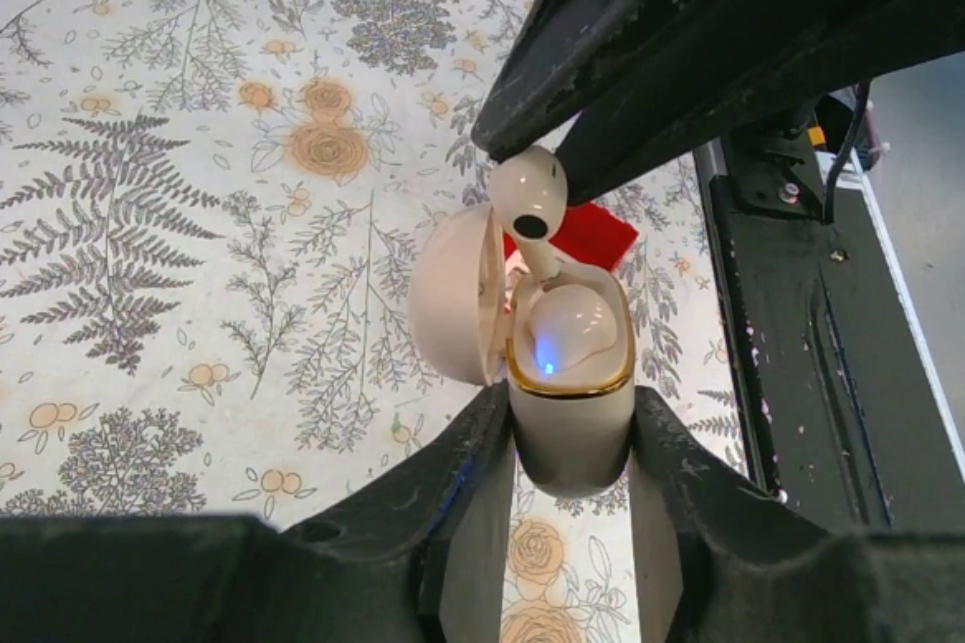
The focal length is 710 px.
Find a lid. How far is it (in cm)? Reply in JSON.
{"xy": [456, 273], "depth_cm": 11.7}
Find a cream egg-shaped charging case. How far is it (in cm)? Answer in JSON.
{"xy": [574, 404], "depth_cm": 11.6}
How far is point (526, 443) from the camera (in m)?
0.12
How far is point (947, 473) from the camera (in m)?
0.40
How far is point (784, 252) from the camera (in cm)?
46.4
